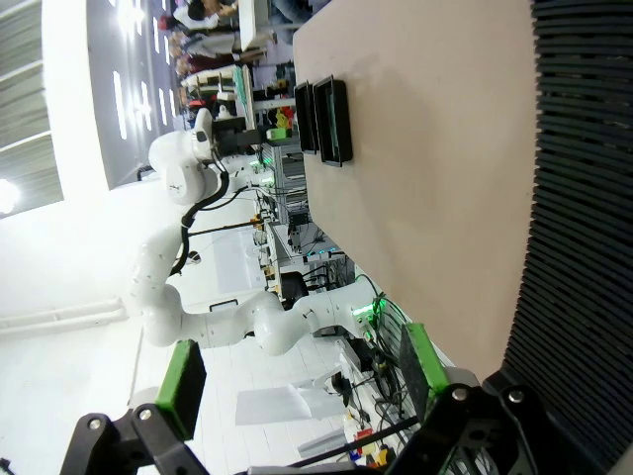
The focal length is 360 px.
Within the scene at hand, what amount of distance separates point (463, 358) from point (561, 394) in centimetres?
19.9

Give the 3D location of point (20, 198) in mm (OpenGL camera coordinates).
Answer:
(-3533, 547, -3195)

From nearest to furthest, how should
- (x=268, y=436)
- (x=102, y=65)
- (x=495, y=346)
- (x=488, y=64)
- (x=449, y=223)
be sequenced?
(x=488, y=64), (x=495, y=346), (x=449, y=223), (x=268, y=436), (x=102, y=65)

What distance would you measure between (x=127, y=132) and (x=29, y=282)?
7.983 feet

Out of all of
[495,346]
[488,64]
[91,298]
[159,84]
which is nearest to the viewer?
[488,64]

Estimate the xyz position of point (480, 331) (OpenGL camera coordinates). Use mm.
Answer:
(207, -110, -415)

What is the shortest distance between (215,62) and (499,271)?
5000 mm

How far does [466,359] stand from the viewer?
0.453 m

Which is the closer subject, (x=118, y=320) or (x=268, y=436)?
(x=268, y=436)

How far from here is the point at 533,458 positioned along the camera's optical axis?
0.224 feet

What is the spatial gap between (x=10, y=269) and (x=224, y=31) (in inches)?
168.93

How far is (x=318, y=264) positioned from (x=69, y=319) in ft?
11.068

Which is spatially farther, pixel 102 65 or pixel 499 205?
pixel 102 65

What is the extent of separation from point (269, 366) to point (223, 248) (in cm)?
134.7

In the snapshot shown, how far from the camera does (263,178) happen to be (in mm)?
2677

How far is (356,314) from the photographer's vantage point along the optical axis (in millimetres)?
1084

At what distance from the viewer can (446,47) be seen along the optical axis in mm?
362

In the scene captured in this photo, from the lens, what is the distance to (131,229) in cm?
380.5

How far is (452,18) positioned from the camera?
0.333 m

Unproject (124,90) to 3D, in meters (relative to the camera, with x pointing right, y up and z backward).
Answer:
(-2.678, 2.132, -4.158)

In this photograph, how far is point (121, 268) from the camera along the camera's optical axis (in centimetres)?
390.4

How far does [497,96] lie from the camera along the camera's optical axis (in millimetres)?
311

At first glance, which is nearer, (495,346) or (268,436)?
(495,346)
